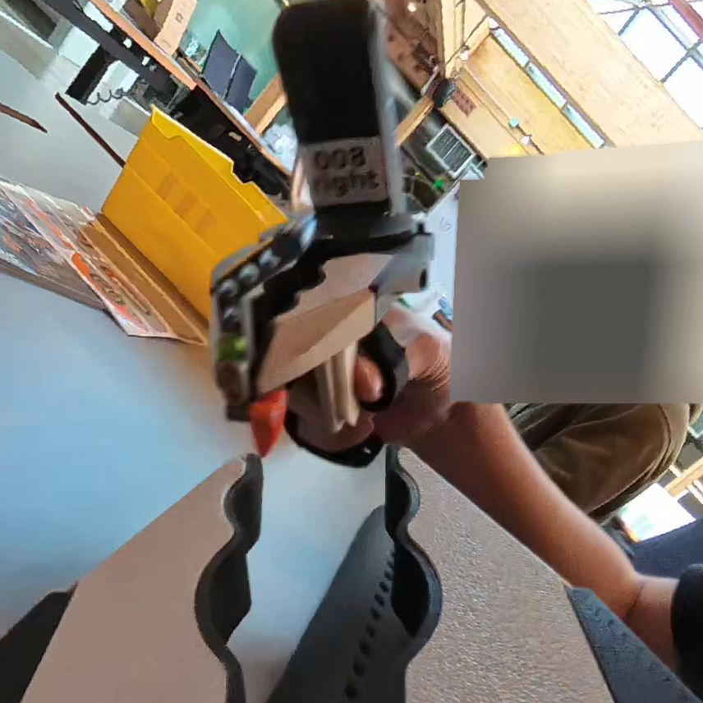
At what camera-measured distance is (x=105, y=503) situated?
0.945 ft

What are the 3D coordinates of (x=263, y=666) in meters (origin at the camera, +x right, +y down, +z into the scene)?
(-0.041, 0.143, 0.274)

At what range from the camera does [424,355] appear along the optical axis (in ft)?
1.004

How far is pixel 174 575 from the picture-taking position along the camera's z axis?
9.1 centimetres

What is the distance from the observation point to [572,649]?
78 mm

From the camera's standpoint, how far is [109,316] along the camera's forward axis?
474 mm

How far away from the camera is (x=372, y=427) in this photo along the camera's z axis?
12.86 inches

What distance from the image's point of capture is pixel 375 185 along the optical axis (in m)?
0.342

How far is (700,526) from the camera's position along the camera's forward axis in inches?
54.34

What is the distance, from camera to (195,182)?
63.5 centimetres
